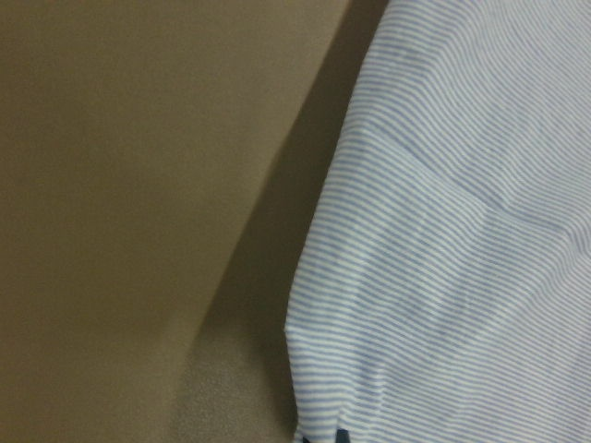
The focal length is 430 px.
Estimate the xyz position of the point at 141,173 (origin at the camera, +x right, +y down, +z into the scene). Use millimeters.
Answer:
(-50, -16, 139)

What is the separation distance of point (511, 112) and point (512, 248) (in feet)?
0.197

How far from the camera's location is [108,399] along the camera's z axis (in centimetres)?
14.2

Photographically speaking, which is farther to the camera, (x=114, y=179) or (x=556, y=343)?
(x=556, y=343)

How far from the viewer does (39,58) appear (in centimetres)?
12.5

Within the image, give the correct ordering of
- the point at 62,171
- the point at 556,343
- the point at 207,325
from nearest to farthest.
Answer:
1. the point at 62,171
2. the point at 207,325
3. the point at 556,343

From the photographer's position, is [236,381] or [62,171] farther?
[236,381]

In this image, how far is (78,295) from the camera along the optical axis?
0.136 meters

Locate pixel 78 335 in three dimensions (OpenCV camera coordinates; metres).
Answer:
(-0.069, 0.036, 0.137)

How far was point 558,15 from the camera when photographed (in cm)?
19.9

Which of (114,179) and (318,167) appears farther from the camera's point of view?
(318,167)

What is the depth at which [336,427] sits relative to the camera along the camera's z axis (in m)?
0.151

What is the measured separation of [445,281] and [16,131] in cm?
15.7

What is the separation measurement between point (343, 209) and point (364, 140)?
26 millimetres

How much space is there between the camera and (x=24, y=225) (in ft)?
0.420

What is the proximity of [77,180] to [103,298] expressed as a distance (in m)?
0.038

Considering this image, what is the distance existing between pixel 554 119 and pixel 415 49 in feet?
0.293

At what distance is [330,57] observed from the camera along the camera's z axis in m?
0.160

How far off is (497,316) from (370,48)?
0.123 m

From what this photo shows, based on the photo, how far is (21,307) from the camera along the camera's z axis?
0.426 ft

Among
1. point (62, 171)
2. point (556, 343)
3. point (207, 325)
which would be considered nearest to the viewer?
point (62, 171)

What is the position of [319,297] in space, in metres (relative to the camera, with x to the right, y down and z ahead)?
(0.008, 0.025, 0.146)

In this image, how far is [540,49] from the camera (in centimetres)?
19.5
